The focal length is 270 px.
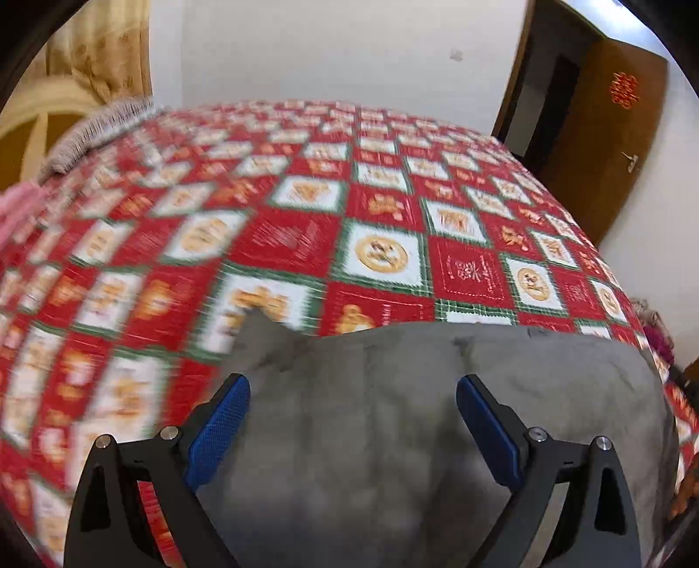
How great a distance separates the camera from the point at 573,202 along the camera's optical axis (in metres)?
1.637

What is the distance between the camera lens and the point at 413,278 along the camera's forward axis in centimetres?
25.6

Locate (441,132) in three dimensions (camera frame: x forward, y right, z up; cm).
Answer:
(72.5, 29.5, 55.0)

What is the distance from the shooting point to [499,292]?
0.859ft

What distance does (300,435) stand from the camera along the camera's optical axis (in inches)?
5.16

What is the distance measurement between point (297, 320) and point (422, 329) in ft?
0.312

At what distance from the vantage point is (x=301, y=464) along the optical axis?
0.393ft

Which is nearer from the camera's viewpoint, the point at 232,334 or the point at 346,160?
the point at 232,334

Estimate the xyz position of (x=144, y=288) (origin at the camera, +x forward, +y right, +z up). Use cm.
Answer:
(21.4, -20.6, 1.2)

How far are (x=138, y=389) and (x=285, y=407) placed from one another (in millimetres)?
125

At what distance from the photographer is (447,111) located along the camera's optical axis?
156.3 centimetres

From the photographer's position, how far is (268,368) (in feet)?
0.525

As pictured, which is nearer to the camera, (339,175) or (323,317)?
(323,317)

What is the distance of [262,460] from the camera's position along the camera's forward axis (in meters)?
0.118

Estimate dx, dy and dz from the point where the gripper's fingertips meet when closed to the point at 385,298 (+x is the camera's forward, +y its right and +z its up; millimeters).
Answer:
(105, 31, 37)

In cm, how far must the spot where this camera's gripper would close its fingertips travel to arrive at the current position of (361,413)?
3.1

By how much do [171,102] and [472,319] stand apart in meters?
2.384

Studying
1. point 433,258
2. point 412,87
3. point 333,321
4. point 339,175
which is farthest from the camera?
point 412,87

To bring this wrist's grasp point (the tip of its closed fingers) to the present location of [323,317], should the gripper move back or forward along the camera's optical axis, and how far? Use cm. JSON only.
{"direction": "forward", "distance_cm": 8.4}

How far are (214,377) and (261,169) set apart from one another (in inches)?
13.22

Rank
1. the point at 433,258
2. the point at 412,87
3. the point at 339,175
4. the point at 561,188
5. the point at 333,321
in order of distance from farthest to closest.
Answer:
1. the point at 561,188
2. the point at 412,87
3. the point at 339,175
4. the point at 433,258
5. the point at 333,321

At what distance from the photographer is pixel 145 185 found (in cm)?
34.5

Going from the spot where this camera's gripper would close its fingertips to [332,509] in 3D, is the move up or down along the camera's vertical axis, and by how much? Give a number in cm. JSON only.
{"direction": "down", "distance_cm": 6.8}

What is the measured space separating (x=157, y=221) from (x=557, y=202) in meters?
0.870

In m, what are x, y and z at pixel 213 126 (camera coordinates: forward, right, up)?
(0.570, -0.384, 0.490)

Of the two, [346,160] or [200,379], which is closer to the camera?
[200,379]

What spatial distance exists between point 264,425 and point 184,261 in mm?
195
